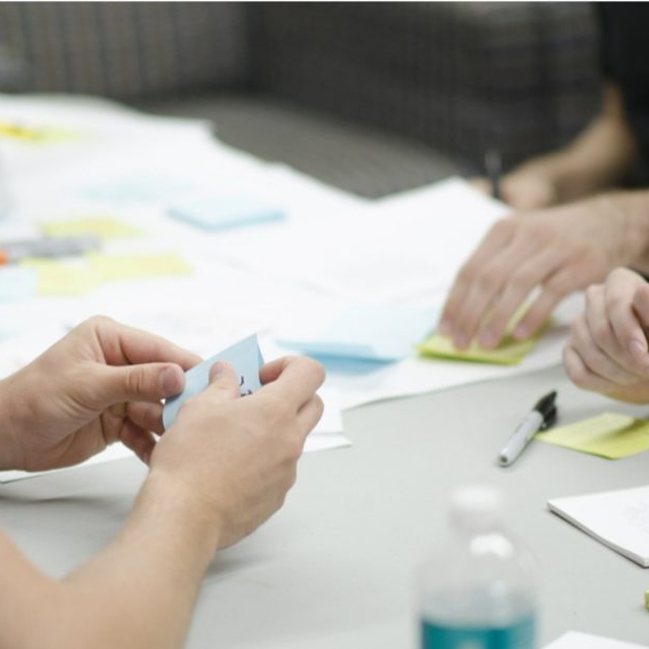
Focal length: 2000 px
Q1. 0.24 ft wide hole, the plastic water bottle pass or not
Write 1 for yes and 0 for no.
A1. 1

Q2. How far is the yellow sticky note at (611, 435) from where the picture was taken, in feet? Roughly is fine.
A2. 4 ft.

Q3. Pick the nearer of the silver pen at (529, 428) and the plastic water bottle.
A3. The plastic water bottle.

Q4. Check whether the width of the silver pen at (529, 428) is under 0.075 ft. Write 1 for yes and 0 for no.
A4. 1

